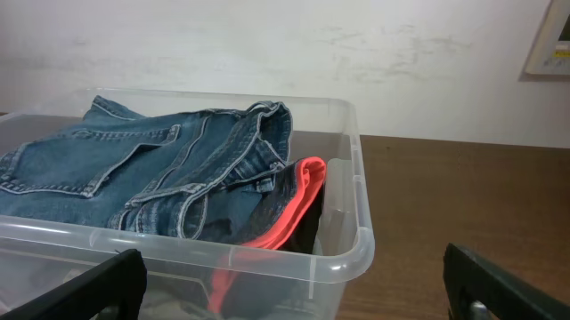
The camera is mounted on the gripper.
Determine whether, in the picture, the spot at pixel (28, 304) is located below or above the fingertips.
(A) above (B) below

B

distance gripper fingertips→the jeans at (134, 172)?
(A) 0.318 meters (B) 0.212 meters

B

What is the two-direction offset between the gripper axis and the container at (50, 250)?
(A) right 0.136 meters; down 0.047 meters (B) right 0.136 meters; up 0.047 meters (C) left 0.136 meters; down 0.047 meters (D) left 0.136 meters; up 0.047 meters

C

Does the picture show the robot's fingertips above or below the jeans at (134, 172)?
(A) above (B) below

B

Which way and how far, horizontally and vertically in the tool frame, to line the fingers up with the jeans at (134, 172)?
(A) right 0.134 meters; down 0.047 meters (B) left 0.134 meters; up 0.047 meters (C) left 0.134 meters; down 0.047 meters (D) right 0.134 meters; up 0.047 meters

C

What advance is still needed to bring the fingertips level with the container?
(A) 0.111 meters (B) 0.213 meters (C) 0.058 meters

C

